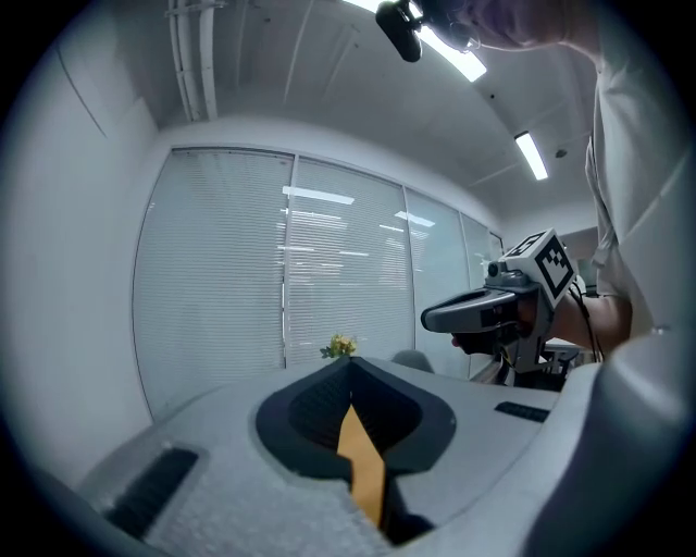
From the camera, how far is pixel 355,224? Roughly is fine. ~1.3 meters
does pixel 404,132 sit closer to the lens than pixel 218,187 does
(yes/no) No
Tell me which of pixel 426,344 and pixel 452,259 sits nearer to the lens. Pixel 426,344
